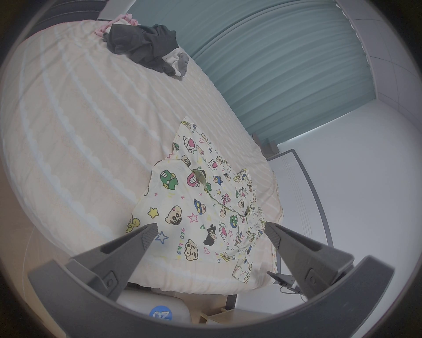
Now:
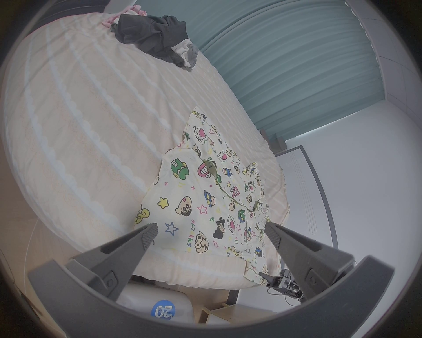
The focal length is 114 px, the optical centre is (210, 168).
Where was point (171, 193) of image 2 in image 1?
[161, 203]
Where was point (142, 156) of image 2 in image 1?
[133, 168]
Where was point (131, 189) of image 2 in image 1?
[122, 201]
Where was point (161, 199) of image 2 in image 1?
[151, 209]
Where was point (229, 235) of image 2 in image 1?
[221, 241]
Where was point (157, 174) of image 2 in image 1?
[147, 186]
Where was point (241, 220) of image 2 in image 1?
[233, 226]
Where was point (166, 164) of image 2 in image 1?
[156, 176]
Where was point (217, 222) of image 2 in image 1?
[208, 230]
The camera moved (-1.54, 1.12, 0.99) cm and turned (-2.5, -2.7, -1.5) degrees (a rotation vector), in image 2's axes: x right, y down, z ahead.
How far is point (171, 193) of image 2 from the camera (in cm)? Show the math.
Same point in image 1: (161, 203)
Lens distortion: small
Corrected for the turn = (161, 203) rotated by (2.5, 2.7, 1.5) degrees = (167, 196)
Parallax in x = 167 - 171 = -4 px, too small to triangulate
Estimated depth: about 21.8 cm
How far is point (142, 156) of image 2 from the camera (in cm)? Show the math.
Same point in image 1: (133, 168)
Lens distortion: too large to triangulate
Estimated depth: about 20.1 cm
